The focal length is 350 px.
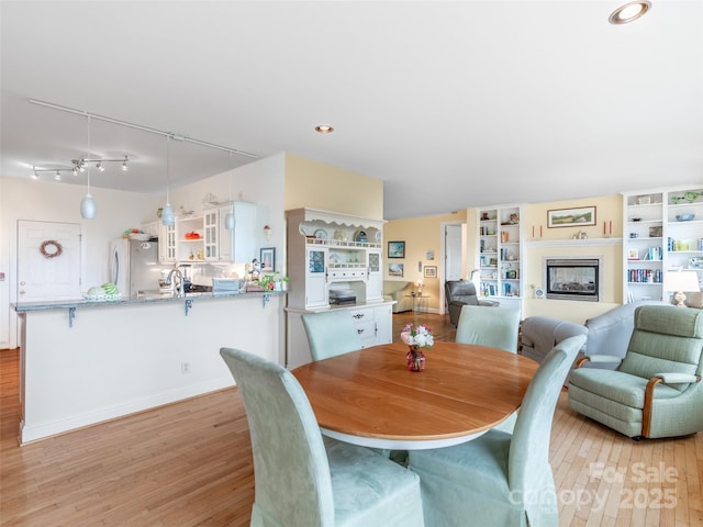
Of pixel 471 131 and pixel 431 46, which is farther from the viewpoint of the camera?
pixel 471 131

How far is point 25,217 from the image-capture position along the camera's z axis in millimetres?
5340

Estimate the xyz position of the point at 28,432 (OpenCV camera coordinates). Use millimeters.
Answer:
(-2419, 1261, 2646)

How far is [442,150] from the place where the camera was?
3.98 metres

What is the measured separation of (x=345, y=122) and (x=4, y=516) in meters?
3.42

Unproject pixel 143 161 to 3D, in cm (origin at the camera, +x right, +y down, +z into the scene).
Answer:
(-265, -129, 450)

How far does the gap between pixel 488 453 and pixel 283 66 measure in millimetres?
2473

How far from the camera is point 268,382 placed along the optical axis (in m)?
1.16

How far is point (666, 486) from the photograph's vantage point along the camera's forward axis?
2107 mm

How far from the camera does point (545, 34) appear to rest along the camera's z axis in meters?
1.94

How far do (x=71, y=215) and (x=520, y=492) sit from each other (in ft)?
22.9

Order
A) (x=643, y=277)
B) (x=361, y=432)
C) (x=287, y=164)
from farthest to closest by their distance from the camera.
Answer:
(x=643, y=277), (x=287, y=164), (x=361, y=432)

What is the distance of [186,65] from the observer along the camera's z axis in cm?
228

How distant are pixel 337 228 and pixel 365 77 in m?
2.40

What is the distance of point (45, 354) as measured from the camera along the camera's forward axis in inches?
108

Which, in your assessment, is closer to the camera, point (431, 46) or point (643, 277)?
point (431, 46)

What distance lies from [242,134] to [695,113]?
159 inches

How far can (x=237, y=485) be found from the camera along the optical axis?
2.12 metres

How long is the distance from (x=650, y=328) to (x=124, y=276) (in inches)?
278

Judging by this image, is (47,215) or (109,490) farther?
(47,215)

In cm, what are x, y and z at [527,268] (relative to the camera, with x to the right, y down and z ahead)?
(371, 10, 745)

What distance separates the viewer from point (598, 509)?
1.92 m

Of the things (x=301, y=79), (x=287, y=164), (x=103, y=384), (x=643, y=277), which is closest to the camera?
(x=301, y=79)
